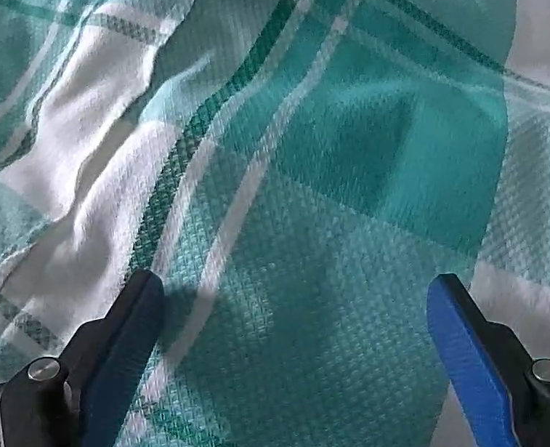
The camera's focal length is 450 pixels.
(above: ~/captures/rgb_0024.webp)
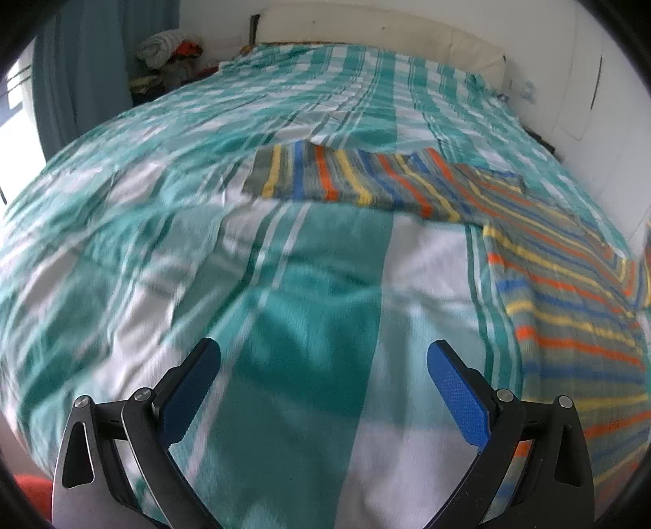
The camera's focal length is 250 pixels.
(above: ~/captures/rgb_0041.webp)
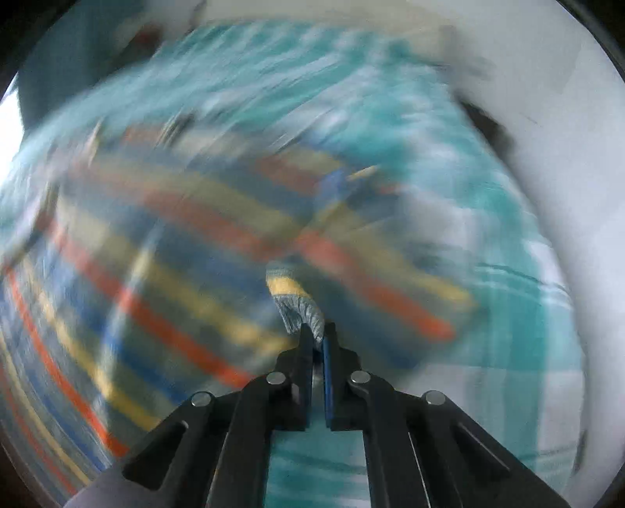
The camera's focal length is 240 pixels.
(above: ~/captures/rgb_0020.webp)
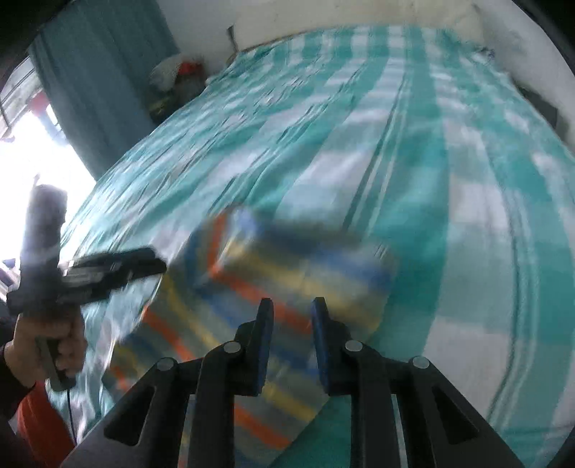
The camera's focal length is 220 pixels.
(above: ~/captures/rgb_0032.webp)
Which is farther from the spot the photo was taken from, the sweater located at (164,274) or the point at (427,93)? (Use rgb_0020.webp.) point at (427,93)
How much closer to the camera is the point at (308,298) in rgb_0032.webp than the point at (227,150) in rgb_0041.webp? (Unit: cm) 11.2
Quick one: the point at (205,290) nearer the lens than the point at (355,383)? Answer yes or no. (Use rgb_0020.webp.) no
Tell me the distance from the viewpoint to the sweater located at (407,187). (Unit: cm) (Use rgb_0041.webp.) 23.7
